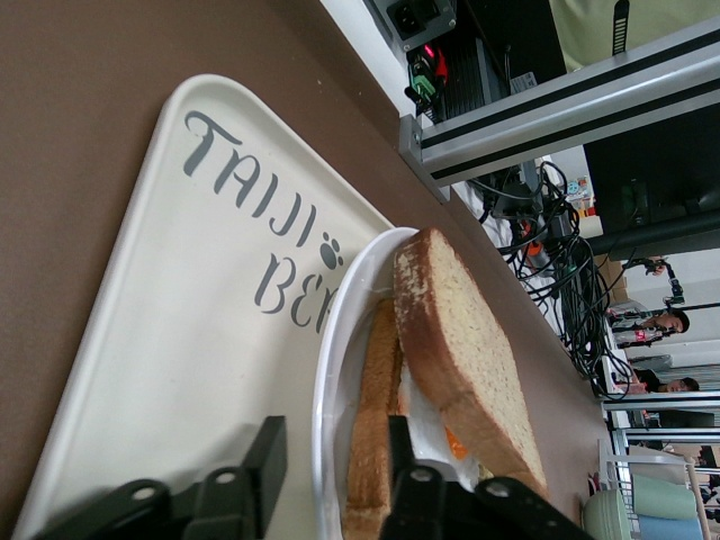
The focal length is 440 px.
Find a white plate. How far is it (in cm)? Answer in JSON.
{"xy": [366, 284], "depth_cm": 20.1}
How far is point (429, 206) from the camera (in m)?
0.37
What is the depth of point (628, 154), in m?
0.78
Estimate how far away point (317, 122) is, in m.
0.24
